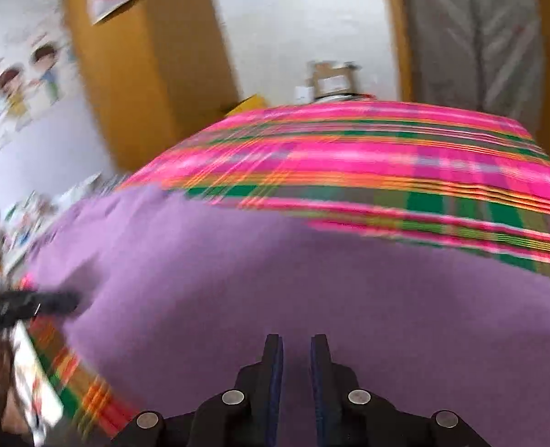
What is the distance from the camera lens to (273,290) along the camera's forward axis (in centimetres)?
17.0

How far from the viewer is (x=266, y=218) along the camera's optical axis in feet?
0.739

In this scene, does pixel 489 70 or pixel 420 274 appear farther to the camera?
pixel 489 70

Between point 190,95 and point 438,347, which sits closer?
point 438,347

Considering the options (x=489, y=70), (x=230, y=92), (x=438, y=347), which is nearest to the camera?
(x=438, y=347)

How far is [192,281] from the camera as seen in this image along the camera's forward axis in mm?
196

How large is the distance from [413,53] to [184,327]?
1.601m

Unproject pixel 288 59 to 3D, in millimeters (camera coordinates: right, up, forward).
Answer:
(56, 919, 1383)

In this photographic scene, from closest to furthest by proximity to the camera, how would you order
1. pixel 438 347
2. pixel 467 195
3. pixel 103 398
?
1. pixel 438 347
2. pixel 103 398
3. pixel 467 195

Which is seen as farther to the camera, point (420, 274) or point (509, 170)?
point (509, 170)

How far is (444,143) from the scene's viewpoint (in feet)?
1.092

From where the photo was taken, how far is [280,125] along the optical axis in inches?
21.49

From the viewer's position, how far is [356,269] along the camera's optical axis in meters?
0.164

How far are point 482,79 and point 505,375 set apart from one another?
66.93 inches

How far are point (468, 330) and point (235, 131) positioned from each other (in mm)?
576

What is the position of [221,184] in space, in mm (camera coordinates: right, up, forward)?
(-69, 51, 360)

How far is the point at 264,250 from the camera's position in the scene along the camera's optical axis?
0.649 feet

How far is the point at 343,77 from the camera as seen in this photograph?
121.7cm

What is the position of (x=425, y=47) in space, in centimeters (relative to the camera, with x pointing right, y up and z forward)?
(78.1, 101.7, 117.6)

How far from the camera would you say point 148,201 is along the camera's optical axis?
1.037 ft

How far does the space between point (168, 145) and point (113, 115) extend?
393 mm

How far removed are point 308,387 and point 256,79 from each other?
1731 millimetres

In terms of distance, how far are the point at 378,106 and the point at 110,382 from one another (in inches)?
25.25
